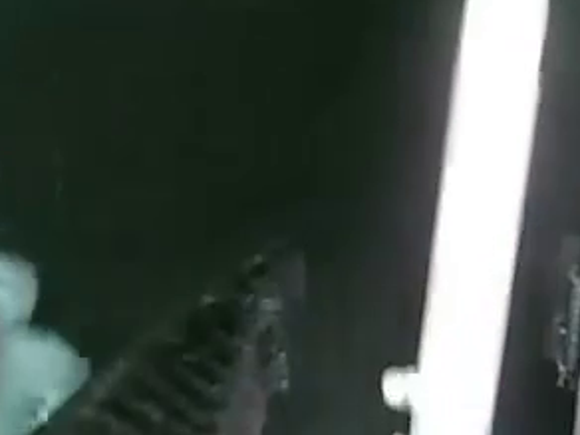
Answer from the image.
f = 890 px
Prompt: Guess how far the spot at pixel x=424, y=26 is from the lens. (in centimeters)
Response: 13.6

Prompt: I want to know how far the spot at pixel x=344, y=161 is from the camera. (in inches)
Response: 5.6

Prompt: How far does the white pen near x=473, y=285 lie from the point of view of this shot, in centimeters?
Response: 13.0

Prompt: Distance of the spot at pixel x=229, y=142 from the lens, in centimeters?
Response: 14.4

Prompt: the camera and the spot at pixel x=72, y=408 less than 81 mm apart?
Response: nope

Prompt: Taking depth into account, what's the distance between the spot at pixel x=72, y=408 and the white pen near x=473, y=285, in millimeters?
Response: 58

